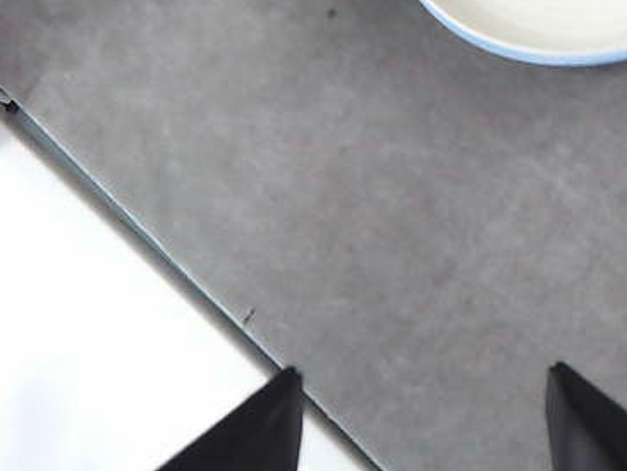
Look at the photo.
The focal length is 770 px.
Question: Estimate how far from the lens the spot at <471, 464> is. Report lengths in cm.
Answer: 31.5 centimetres

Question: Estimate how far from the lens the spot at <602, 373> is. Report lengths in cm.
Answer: 29.5 centimetres

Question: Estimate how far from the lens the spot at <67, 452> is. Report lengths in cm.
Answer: 42.1 centimetres

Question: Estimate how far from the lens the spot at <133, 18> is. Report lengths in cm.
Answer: 46.5 centimetres

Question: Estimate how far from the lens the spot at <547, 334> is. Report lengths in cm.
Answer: 30.8 centimetres

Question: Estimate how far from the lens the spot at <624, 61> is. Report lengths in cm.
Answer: 31.3 centimetres

